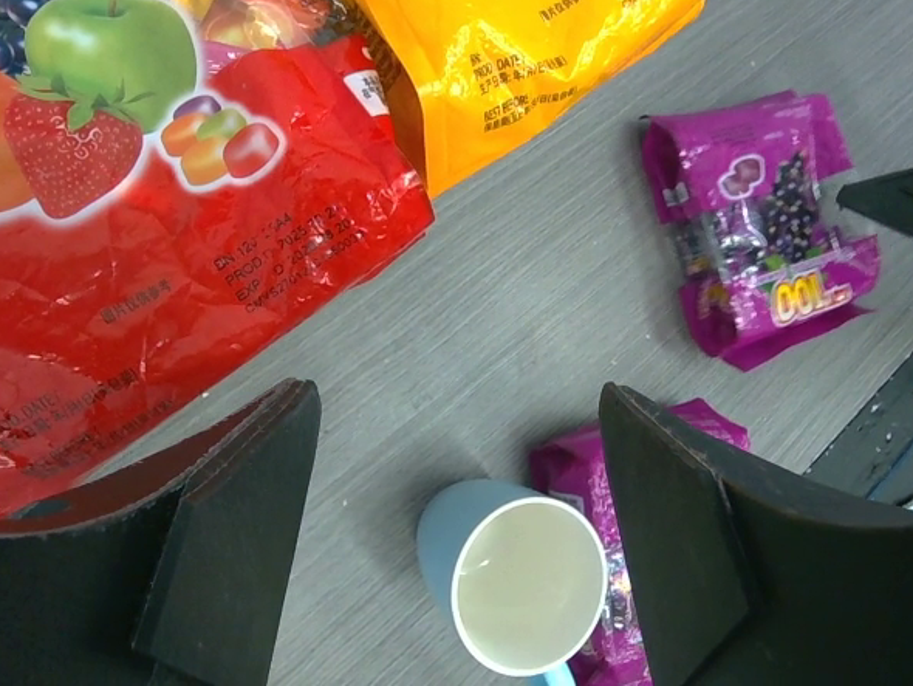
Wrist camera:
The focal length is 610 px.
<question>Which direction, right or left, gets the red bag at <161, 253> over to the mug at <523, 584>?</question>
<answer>right</answer>
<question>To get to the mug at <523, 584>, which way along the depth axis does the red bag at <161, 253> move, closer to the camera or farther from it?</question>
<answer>farther</answer>
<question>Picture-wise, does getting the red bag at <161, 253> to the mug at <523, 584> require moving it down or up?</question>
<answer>down</answer>
